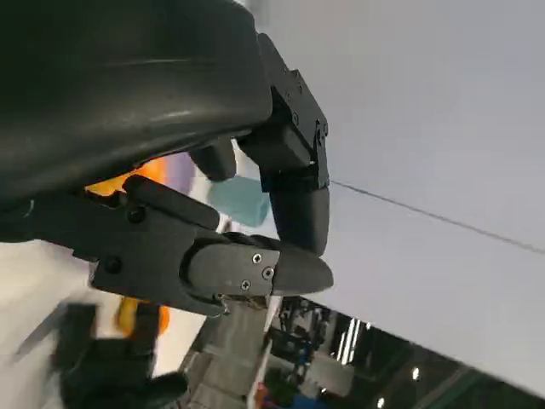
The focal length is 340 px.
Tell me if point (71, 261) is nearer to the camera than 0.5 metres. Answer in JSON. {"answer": true}
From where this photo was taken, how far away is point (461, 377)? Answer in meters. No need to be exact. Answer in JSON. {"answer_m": 2.75}
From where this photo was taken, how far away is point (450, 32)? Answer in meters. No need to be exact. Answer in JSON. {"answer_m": 0.44}
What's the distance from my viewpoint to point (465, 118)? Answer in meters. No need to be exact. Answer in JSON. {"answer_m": 0.49}
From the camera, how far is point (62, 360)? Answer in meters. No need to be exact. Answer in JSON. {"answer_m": 0.34}
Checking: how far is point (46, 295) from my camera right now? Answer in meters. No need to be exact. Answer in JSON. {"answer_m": 0.30}
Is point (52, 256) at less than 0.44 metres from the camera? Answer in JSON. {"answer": true}
